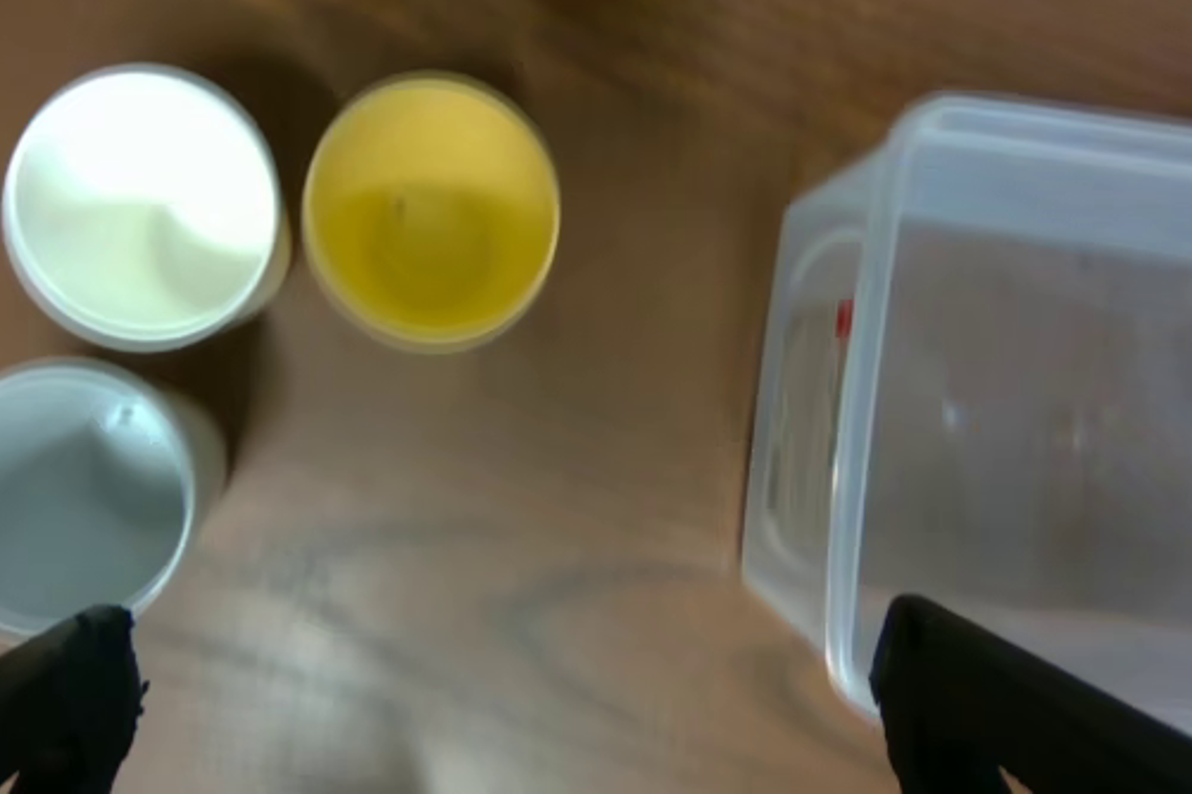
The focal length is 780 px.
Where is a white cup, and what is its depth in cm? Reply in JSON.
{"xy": [143, 210], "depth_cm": 28.9}
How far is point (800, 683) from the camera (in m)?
0.327
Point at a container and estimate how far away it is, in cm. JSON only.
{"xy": [1033, 469], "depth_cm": 33.4}
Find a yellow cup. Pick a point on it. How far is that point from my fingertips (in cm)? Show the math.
Where the fingertips would meet: pixel (483, 640), depth ≈ 9.5 cm
Yellow cup: pixel (429, 222), depth ≈ 30.6 cm
Forward = object depth - fingertip depth = 30.6 - 9.5 = 21.1 cm
Right of the fingertips ≈ -2.3 cm
Down from the fingertips ≈ -9.1 cm
Straight-line distance = √(forward² + right² + down²) = √(21.1² + (-2.3)² + (-9.1)²) = 23.1 cm
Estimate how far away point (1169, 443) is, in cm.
33.9
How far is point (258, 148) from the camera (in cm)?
22.4
